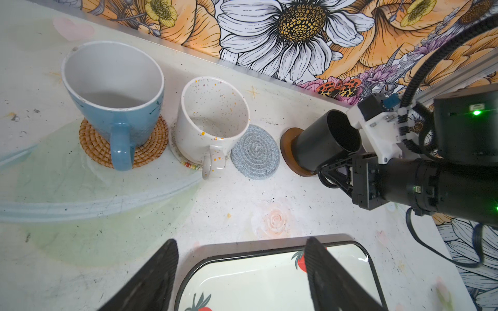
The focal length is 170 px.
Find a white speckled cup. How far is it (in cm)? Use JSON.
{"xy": [213, 109], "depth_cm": 28.3}
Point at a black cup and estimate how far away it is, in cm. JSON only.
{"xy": [329, 140], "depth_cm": 29.4}
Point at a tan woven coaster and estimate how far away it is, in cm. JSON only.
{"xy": [96, 146], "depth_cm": 23.0}
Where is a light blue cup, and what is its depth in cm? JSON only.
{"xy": [113, 78], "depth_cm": 20.3}
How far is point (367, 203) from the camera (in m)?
0.23
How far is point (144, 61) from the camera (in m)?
0.19
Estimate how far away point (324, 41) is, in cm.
42.3
